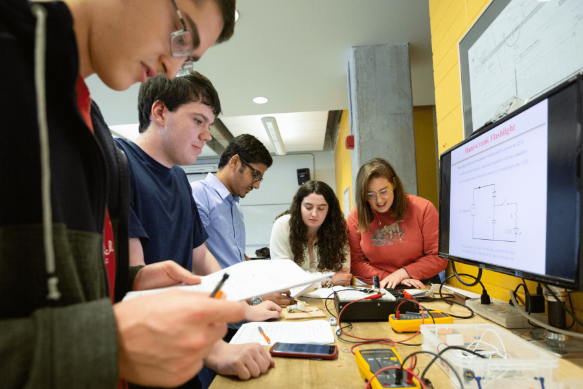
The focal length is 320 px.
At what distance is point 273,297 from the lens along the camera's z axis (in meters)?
1.40

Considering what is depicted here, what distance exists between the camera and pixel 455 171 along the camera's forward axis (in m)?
1.18

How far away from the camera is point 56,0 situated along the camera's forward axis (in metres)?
0.40

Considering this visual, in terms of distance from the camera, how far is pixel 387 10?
2.74 metres

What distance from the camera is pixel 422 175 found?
4637 mm

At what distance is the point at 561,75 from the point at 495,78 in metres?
0.38

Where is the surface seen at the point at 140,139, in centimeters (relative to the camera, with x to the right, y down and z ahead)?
(-59, -21, 124)

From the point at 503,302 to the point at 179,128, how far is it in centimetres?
137

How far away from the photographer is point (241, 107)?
15.3 feet

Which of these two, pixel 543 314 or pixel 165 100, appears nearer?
pixel 543 314

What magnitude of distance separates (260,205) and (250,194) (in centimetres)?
40

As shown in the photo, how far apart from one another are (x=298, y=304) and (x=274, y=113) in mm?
4319

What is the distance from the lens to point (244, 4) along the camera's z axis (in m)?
2.57

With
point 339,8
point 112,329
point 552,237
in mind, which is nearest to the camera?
point 112,329

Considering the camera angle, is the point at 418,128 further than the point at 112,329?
Yes

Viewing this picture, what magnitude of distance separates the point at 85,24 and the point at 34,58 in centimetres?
11

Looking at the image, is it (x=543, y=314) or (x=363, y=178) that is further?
(x=363, y=178)

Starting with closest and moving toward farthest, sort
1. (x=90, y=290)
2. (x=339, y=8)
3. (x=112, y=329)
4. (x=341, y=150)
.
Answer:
(x=112, y=329) < (x=90, y=290) < (x=339, y=8) < (x=341, y=150)

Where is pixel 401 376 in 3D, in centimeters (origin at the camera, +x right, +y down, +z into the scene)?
(20, 33, 58)

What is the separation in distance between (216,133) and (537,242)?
607 centimetres

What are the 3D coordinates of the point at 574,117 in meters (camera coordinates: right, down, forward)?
(0.56, -0.15, 0.64)

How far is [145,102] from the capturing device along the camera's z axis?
1.26m

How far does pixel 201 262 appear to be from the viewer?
1347 mm
